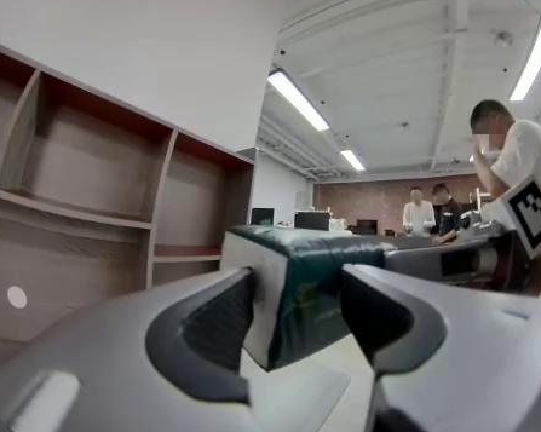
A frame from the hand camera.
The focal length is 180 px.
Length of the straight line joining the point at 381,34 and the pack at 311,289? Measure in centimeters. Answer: Around 218.2 cm.
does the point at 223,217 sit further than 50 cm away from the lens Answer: Yep.
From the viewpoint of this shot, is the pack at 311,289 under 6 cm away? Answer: Nope.
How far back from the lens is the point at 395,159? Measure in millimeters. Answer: Around 3519 mm.
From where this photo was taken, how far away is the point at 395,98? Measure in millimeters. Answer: Around 1788 mm.
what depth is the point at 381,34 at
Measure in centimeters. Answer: Around 99.1 cm.
